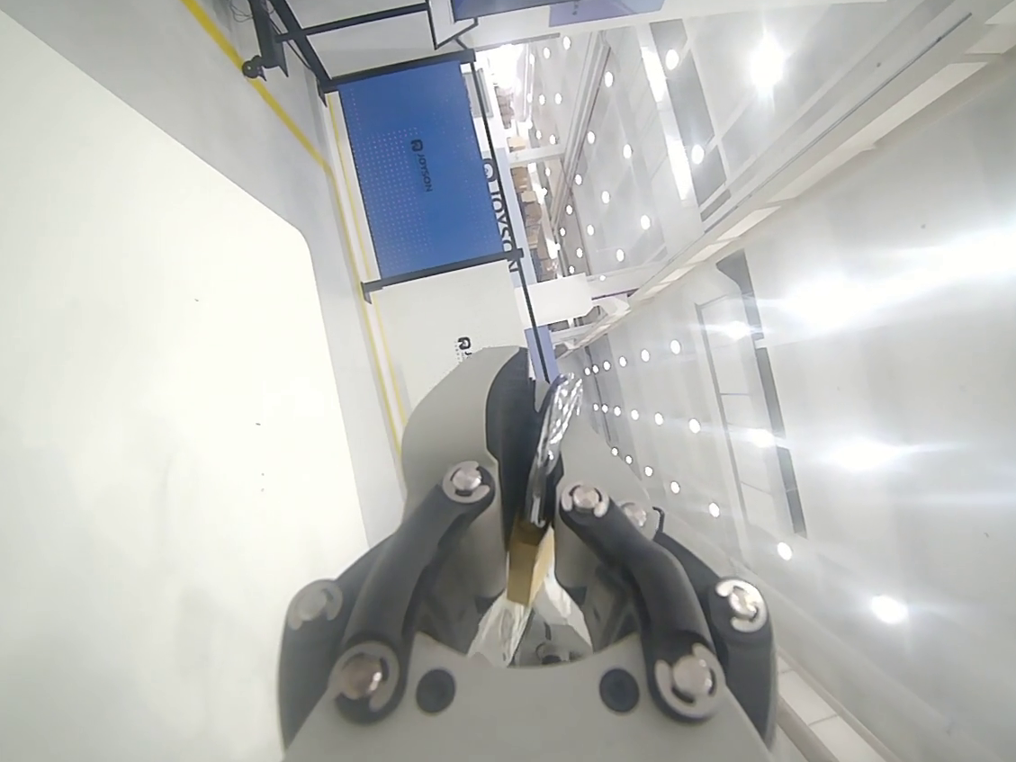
Q1. What does the blue panel measure across? Tell me briefly.
A1. Just about 95 centimetres.

Q2. I need the length of the blue panel. Tell me briefly.
A2. Looks like 154 centimetres.

